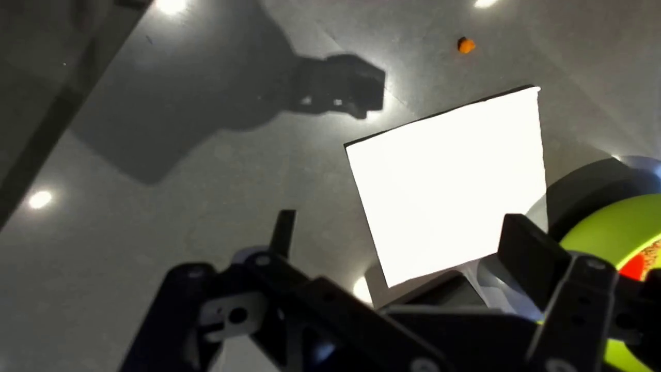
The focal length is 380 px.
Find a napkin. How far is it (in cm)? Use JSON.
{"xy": [450, 181], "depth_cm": 32.9}
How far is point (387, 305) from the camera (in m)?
0.375
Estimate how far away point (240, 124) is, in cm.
29.5
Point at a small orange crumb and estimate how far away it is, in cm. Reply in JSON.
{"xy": [467, 45], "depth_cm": 28.3}
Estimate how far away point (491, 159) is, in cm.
32.4
